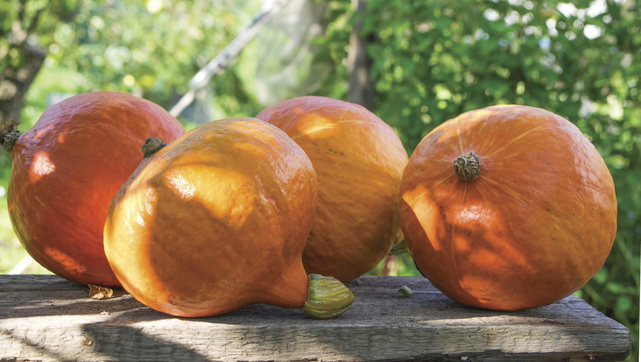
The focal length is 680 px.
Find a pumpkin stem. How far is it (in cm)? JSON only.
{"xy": [326, 297], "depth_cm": 69.8}
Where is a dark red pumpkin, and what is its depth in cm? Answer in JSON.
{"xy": [508, 207], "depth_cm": 69.5}
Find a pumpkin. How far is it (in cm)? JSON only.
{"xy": [220, 224], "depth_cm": 62.3}
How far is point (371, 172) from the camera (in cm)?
80.1
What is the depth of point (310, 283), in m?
0.706
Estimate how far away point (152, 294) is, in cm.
64.2
